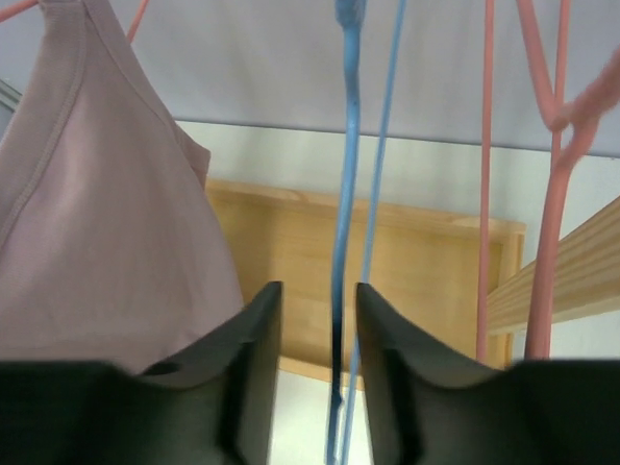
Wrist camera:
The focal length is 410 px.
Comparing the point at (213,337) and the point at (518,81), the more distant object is the point at (518,81).
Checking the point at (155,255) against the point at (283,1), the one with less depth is the point at (155,255).
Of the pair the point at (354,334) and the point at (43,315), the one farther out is the point at (354,334).
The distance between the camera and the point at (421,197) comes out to 59 cm.
